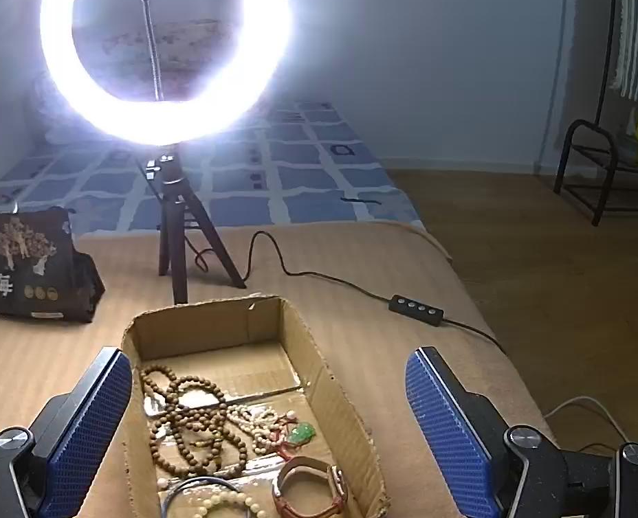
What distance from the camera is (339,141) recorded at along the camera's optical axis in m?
1.131

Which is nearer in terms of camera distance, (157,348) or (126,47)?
(157,348)

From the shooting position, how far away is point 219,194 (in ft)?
2.609

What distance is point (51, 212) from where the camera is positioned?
392mm

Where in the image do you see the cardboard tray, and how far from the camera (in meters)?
(346, 429), 0.324 meters

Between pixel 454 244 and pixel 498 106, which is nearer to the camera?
pixel 454 244

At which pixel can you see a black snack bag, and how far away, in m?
(16, 273), 0.417 m

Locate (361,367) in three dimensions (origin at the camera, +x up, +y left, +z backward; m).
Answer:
(-0.114, -0.046, -0.433)

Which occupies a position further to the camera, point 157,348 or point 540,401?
point 540,401

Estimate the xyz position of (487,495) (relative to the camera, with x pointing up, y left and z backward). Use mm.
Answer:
(-45, -33, -68)

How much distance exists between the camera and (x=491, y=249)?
4.221 feet

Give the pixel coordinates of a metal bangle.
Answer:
[174, 501]

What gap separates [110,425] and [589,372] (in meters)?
1.035

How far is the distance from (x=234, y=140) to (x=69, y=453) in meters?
1.083

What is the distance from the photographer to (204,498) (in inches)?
11.34

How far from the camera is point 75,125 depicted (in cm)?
101.3

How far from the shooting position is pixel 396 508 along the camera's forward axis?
29.9 cm

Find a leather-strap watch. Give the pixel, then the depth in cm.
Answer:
[312, 490], 30.5 cm

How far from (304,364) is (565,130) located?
2040 millimetres

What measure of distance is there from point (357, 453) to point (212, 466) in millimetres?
120

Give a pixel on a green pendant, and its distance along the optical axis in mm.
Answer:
[302, 433], 352 mm

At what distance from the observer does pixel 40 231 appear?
1.314 ft

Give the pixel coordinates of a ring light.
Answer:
(164, 19)
